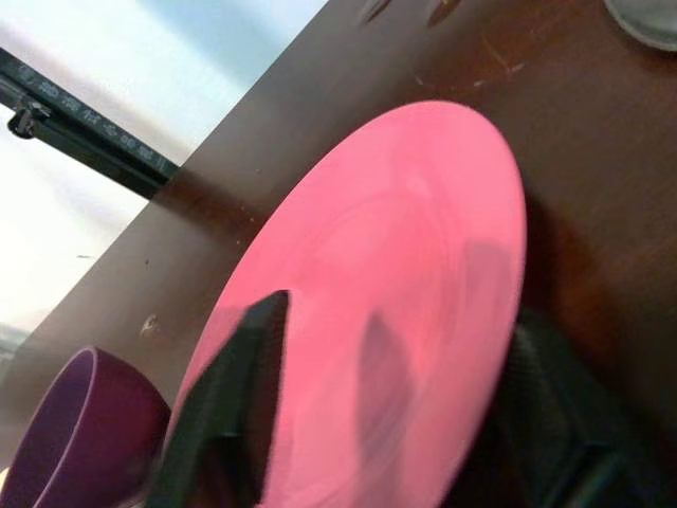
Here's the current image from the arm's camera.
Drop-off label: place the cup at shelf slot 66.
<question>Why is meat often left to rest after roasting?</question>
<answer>Resting lets the juices settle back through the meat so fewer run out when it is cut.</answer>
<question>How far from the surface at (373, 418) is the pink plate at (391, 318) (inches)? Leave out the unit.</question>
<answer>1.3</answer>
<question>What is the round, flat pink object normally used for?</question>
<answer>Serving food.</answer>
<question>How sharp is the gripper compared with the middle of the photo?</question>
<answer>The gripper's fingers look blurry, while the middle of the photo is clearer.</answer>
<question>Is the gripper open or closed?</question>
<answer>It is open.</answer>
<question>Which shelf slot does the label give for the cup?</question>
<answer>The label says the cup goes at shelf slot 66.</answer>
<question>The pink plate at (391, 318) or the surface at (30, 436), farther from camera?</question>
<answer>surface at (30, 436)</answer>
